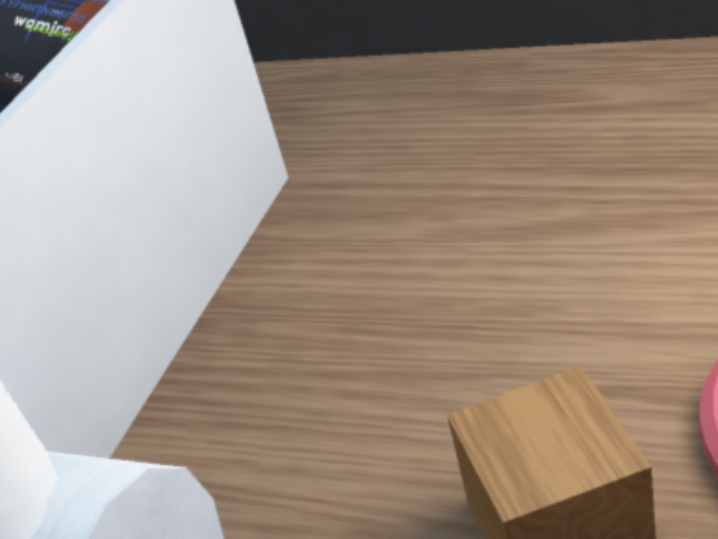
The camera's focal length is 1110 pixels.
am i right that the point at [306, 112] is further from camera than the point at [140, 44]
Answer in JSON.
Answer:
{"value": true}
The point at [140, 44] from the block located at [556, 487], distance (centimetres)? Round it. Answer in JSON.
Answer:
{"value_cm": 28}
Please report the distance between the lens and the block located at [556, 487]. Answer in centimetres. Round it. Answer in JSON.
Answer:
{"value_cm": 39}
Which has the larger depth value, the point at [515, 207] or the point at [596, 411]? Answer in JSON.
Answer:
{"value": "point at [515, 207]"}
Estimate the camera's range to the point at [216, 79]. Answer in centimetres. Round it. Answer in JSON.
Answer:
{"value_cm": 59}
